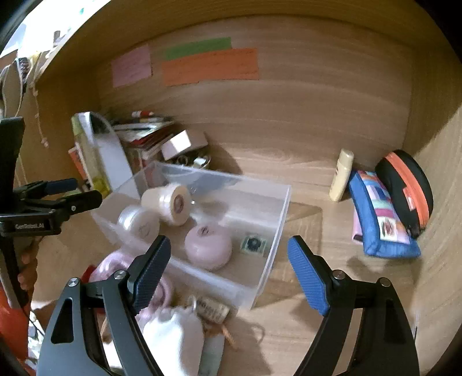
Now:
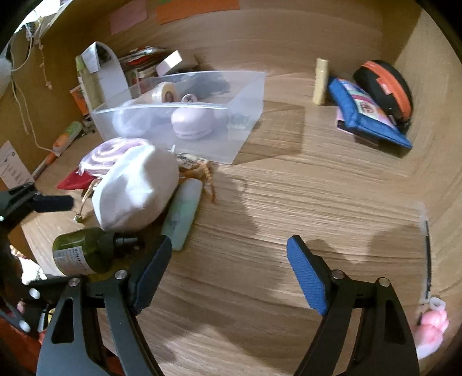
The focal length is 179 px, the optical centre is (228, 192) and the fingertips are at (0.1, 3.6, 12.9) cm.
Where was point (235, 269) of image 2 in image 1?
out of view
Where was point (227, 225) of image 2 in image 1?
[247, 370]
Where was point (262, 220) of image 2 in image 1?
[277, 365]
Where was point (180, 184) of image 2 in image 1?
[205, 341]
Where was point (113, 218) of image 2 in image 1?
out of view
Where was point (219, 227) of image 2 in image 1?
[240, 372]
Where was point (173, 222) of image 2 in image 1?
[202, 372]
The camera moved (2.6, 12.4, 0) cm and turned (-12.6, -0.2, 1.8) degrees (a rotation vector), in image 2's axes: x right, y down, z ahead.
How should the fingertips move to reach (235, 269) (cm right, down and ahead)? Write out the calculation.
Same point in image 1: out of view, so can't triangulate
Estimated depth ~ 12.5 cm
Right of the camera ~ 0.5 cm
Down from the camera ~ 5.7 cm
From the fingertips = (right, down, depth) - fingertips = (0.5, 5.7, 12.5) - (0.1, 3.6, 12.9) = (0.4, 2.1, -0.4) cm
Would the fingertips close on that exact spot? no
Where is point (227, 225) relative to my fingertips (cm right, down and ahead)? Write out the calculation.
Same point in image 1: (247, 370)
Lens distortion: too large to triangulate
Estimated depth ~ 15.0 cm
Right of the camera = (x - centre x) * depth / focal length = (227 - 228) * 15.0 / 179 = -0.1 cm
Down from the camera = (y - centre y) * depth / focal length = (225 - 192) * 15.0 / 179 = 2.8 cm
From the fingertips = (right, down, depth) - fingertips = (-0.1, 2.8, 15.0) - (0.1, 3.6, 12.9) = (-0.2, -0.8, 2.1) cm
Would the fingertips close on that exact spot? no
